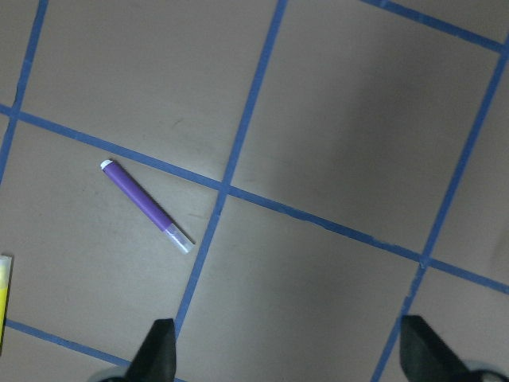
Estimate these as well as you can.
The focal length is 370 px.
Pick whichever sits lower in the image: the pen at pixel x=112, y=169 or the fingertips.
the fingertips
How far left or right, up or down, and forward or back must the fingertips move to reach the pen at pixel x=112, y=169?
left: 169mm, up: 55mm, forward: 243mm
